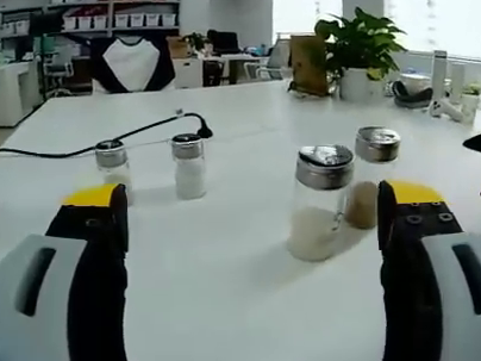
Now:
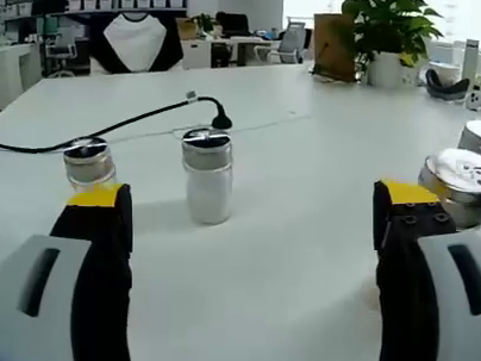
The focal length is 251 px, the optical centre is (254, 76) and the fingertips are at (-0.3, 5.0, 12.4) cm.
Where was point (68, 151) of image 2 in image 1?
[100, 148]
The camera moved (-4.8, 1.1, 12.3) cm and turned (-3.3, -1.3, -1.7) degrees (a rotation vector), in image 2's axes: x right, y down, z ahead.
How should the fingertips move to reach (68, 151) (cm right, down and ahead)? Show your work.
In image 1: (100, 148)
Lens distortion: large, but it has little effect on this depth
Without the rotation = (100, 148) rotated by (3.3, 1.3, 1.7) degrees = (108, 127)
Disparity in x = 108 - 68 = 40 px
Pixels from centre = 108 - 254 = -146 px
Depth = (focal length * move right - pixels from centre * move ahead) / disparity = (251 * (-4.8) - (-146) * 12.3) / 40 = (-1204.8 - (-1795.8)) / 40 = 591 / 40 = 14.8 cm
Right of the camera ~ -14.4 cm
Down from the camera ~ 5.9 cm
Offset = (right, down, depth) - fingertips = (-14.4, 5.9, 14.8) - (-0.3, 5.0, 12.4) = (-14.1, 0.9, 2.4) cm
If I closed now, would that point be between the fingertips? no
